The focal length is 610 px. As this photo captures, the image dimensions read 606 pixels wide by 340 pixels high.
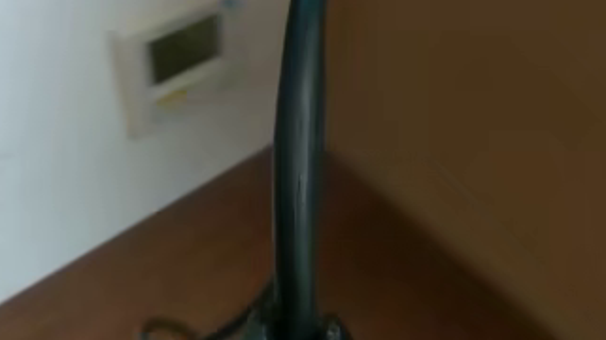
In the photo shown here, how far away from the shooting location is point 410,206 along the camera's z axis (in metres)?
0.727

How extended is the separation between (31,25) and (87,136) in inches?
5.28

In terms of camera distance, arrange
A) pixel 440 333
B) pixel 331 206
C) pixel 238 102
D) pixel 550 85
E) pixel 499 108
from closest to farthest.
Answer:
pixel 550 85 → pixel 499 108 → pixel 440 333 → pixel 238 102 → pixel 331 206

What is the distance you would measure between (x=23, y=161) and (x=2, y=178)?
2.2 centimetres

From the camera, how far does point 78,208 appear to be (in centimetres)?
61.6

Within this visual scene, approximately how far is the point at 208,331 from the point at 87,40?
303 millimetres

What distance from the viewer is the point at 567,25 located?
18.53 inches

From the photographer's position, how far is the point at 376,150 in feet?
2.395

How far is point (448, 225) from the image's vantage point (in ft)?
2.266

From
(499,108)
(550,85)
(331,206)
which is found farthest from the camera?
(331,206)

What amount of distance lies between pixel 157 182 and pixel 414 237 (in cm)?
29.6

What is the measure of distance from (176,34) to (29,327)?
1.053 feet

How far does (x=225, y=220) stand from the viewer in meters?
0.709

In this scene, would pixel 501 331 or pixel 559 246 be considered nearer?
pixel 559 246

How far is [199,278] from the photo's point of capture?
65.8 cm

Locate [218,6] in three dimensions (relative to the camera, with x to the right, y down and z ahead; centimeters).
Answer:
(-7.9, -15.3, 56.6)

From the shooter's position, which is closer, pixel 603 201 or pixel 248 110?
pixel 603 201

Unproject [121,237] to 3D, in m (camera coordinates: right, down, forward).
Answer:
(-0.200, 0.073, 0.686)

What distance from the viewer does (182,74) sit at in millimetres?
584

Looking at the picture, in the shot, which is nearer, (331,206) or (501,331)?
(501,331)

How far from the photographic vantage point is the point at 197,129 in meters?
0.667

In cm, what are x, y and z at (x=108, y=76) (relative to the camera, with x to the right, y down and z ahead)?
(-17.2, -8.3, 53.8)

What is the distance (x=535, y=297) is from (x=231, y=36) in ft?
1.335
